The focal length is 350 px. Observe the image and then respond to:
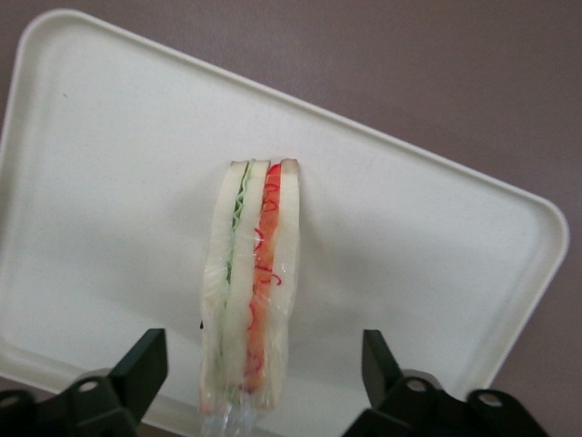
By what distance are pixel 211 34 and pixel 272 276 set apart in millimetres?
161

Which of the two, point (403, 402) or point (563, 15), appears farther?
point (563, 15)

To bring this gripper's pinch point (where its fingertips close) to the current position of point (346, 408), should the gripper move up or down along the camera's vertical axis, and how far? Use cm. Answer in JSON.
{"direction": "down", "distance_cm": 9.6}

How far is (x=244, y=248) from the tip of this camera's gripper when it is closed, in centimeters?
4.9

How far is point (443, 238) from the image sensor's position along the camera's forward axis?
0.251 metres

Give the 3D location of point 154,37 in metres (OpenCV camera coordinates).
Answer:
(-0.090, -0.120, 0.227)

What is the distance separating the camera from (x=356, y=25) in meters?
0.223

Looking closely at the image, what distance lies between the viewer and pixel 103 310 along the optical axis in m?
0.267

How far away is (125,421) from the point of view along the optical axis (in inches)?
3.35

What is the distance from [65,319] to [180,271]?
100mm

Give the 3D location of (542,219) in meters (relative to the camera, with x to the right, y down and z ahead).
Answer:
(0.175, -0.002, 0.247)

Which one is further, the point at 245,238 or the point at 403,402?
the point at 245,238

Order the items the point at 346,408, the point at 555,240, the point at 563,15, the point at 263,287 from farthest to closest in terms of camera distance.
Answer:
the point at 346,408
the point at 555,240
the point at 563,15
the point at 263,287

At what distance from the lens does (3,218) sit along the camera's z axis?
25.1cm

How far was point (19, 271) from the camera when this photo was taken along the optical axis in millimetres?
261

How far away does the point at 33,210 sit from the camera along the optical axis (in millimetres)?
251

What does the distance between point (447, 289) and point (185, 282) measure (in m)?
0.194

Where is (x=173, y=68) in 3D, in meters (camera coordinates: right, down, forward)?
(-0.079, -0.101, 0.229)

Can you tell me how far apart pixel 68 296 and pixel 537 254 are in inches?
13.70

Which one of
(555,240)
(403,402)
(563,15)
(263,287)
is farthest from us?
(555,240)

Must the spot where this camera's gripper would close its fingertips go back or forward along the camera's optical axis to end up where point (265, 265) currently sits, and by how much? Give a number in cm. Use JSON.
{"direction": "forward", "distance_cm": 2.3}

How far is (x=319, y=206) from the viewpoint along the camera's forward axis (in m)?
0.248

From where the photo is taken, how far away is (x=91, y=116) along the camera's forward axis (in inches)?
9.32

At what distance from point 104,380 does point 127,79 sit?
195 millimetres

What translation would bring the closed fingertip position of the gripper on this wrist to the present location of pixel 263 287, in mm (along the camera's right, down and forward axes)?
(-4, -19, 20)

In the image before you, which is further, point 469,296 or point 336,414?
point 336,414

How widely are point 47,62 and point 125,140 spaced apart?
0.219 ft
